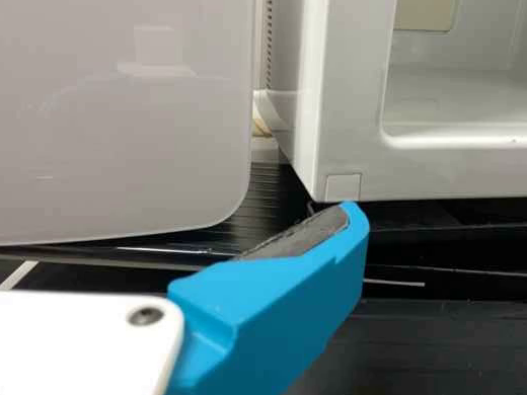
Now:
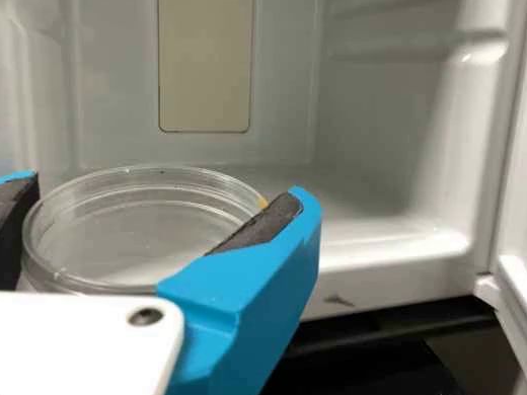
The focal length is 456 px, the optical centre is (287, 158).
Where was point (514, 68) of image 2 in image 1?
out of view
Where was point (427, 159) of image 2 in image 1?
out of view
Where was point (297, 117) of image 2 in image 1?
[504, 18]
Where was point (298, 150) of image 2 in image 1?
[499, 54]
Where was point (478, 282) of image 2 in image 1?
out of view
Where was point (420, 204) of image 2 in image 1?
out of view
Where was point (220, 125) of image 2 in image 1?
[423, 23]
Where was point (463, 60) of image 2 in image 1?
out of view
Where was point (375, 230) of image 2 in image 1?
out of view
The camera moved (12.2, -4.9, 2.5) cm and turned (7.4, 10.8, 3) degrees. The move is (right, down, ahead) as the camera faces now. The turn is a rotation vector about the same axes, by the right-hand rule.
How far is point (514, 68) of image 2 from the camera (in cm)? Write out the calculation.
Match in image 1: out of view, so can't triangulate
Estimated depth ~ 28.4 cm
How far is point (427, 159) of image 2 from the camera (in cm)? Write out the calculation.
Match in image 1: out of view, so can't triangulate
Estimated depth ~ 36.1 cm
